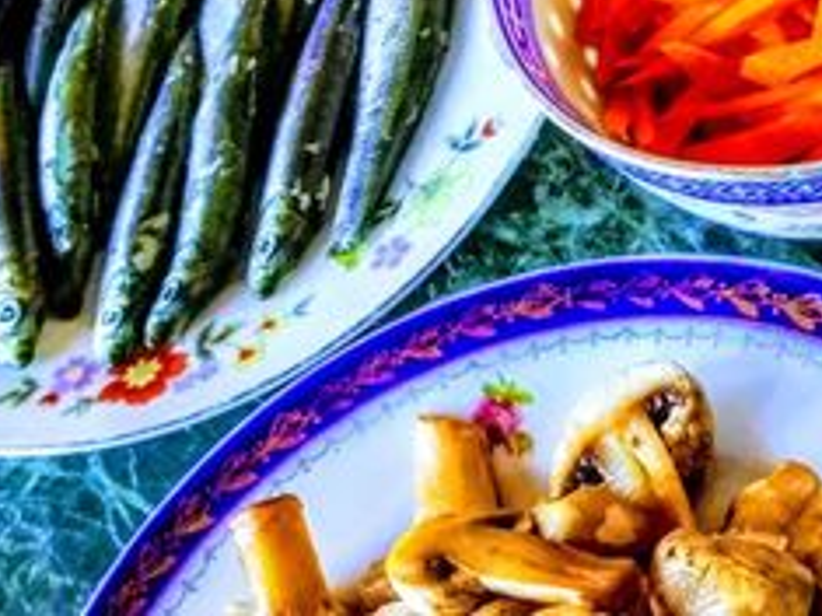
pixel (666, 341) camera distance: 58.2 centimeters
the mushroom cap seen at (662, 411) range from camera: 55.9 centimeters
pixel (484, 211) observed depth: 60.8 centimeters
pixel (106, 351) distance from viewpoint: 60.3 centimeters
range to pixel (169, 169): 62.2 centimeters
range pixel (106, 351) to the mushroom cap seen at (662, 411): 10.8 centimeters
true distance pixel (666, 341) to pixel (484, 211): 4.6 centimeters
